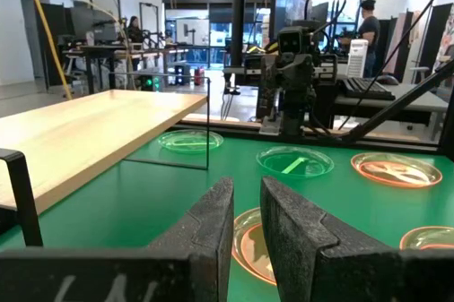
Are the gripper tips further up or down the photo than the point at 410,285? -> up
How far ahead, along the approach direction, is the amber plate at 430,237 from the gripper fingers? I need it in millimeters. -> around 223 mm
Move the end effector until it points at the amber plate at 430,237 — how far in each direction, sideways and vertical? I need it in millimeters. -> right: 267 mm, down: 195 mm
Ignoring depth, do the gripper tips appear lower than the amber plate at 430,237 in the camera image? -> no
